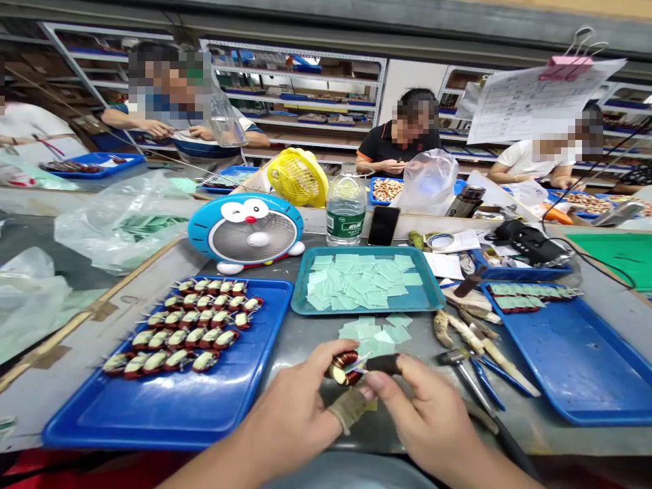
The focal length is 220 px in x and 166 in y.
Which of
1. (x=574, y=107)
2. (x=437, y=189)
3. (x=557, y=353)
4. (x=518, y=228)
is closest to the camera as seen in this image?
(x=574, y=107)

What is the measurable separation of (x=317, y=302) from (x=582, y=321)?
655 millimetres

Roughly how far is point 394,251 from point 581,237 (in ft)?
1.915

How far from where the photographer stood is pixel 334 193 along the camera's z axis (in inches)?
20.39

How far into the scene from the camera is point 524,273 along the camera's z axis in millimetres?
530

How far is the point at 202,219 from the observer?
1.496 ft

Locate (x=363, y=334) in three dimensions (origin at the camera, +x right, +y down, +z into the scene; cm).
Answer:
(7.8, 23.9, 42.8)

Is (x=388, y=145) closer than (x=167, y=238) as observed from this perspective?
No

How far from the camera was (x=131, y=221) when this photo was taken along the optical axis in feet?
2.077

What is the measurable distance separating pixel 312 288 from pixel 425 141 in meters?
1.264

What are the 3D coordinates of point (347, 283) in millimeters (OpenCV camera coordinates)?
(56, 126, 524)

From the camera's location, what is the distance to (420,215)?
0.610 m

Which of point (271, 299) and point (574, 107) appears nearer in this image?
point (574, 107)

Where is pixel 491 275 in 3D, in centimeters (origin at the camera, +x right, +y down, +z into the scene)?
(46.1, 11.6, 53.6)

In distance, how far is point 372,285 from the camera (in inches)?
20.36

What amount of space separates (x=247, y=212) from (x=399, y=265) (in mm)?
415

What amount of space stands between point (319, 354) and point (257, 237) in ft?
1.182

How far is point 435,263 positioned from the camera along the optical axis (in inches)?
22.69

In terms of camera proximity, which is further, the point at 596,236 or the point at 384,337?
the point at 596,236

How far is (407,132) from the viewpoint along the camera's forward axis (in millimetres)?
1059

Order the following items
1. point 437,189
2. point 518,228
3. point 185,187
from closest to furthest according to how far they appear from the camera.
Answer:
point 518,228 < point 437,189 < point 185,187

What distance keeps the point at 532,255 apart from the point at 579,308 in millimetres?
204

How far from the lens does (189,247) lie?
56.0cm
